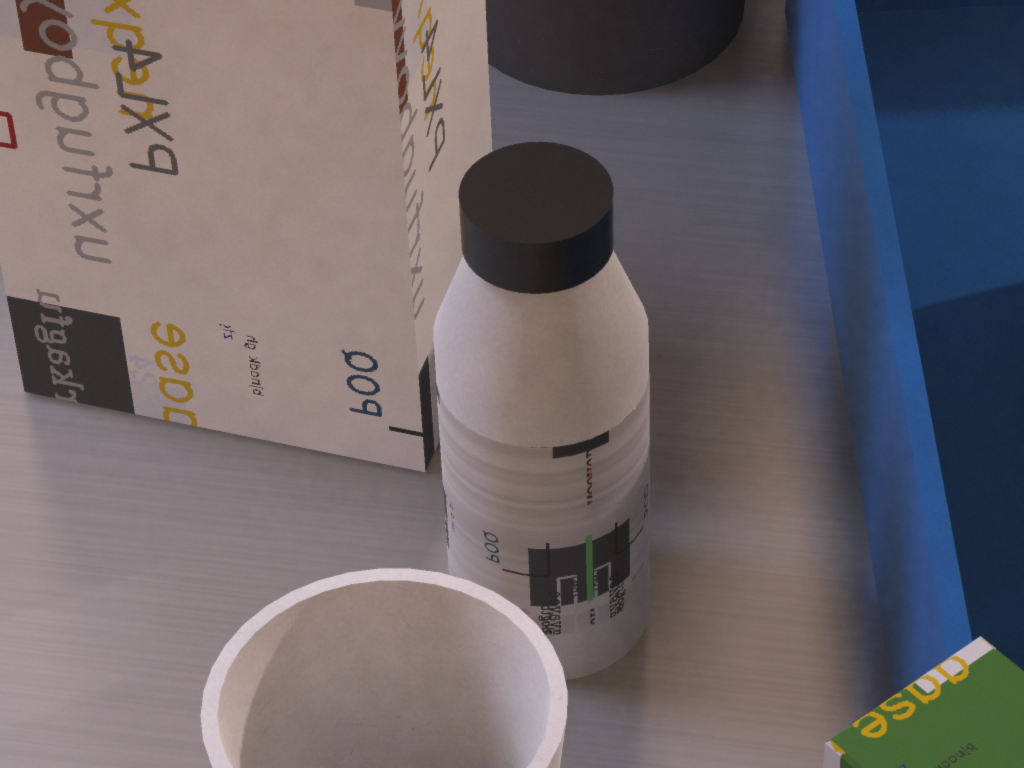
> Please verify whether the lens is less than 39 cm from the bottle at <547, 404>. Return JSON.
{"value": false}
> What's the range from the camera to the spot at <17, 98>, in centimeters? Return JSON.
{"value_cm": 71.0}
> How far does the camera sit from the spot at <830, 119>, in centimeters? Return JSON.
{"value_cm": 77.0}
